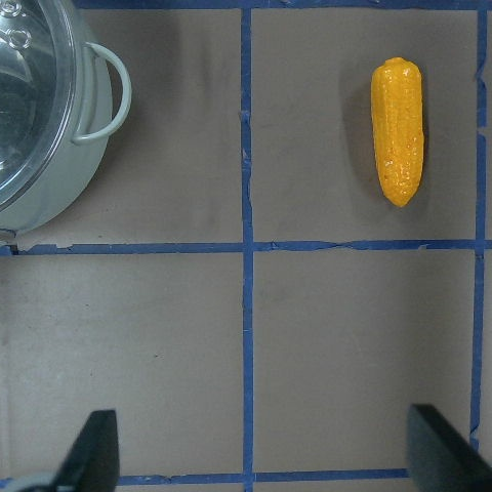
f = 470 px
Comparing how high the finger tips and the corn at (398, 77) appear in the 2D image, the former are lower.
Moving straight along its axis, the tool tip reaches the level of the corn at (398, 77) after 0.288 metres.
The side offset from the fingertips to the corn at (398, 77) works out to 0.146 metres right.
